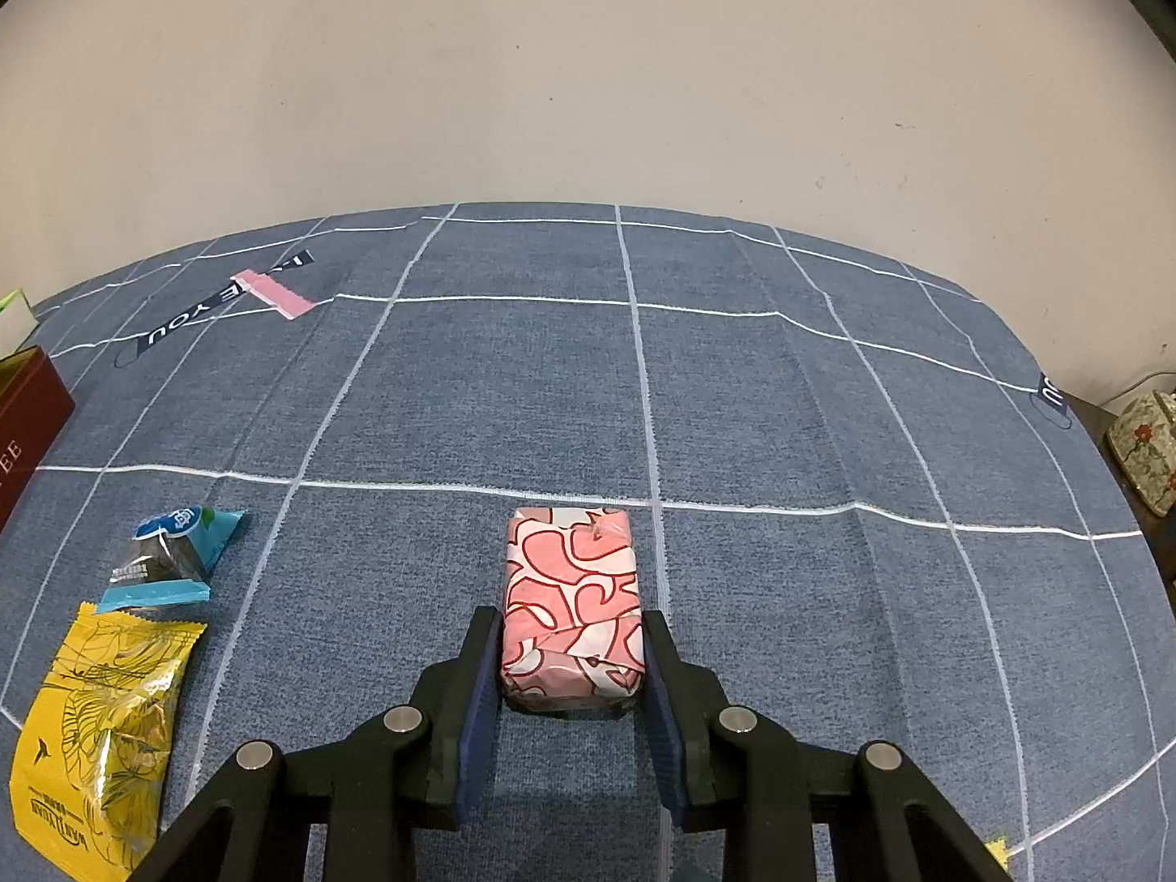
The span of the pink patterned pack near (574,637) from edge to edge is 1.2in.
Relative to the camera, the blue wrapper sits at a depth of 4.6in.
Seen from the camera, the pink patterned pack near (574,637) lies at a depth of 4.2in.
